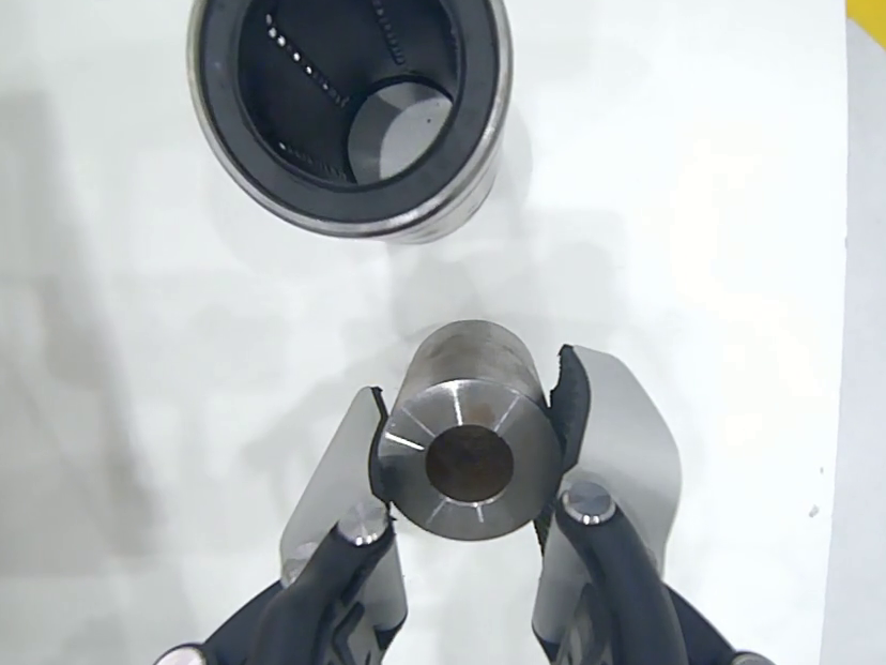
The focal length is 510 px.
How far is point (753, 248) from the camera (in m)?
0.15
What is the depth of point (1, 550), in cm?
18.2
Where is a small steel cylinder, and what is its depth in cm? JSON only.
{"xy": [463, 457], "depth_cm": 9.5}
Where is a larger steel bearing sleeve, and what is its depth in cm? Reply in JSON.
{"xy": [346, 130], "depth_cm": 14.1}
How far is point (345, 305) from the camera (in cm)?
15.5
